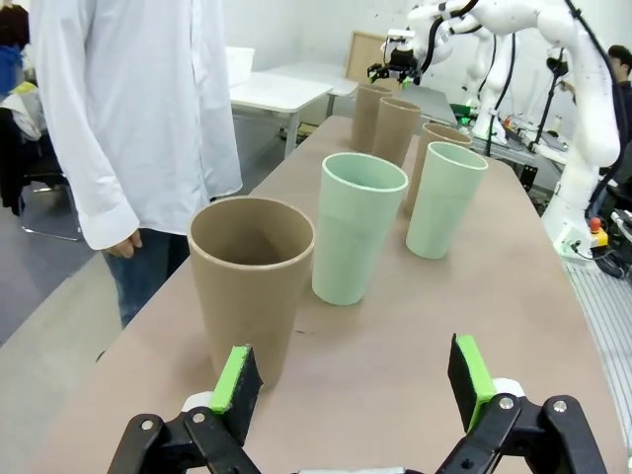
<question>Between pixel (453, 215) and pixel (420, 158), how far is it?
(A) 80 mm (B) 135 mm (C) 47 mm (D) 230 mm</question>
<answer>(B)</answer>
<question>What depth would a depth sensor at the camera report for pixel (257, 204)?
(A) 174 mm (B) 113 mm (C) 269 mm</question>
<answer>(C)</answer>
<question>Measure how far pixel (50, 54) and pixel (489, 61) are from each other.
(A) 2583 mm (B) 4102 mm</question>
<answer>(A)</answer>
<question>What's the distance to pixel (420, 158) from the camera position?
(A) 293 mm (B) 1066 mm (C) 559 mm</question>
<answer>(C)</answer>
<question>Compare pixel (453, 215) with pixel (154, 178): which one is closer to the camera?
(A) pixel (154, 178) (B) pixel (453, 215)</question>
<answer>(B)</answer>
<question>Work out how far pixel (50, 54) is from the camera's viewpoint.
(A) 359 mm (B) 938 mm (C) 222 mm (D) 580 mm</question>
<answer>(A)</answer>
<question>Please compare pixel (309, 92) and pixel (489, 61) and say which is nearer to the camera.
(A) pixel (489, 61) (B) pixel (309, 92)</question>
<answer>(B)</answer>
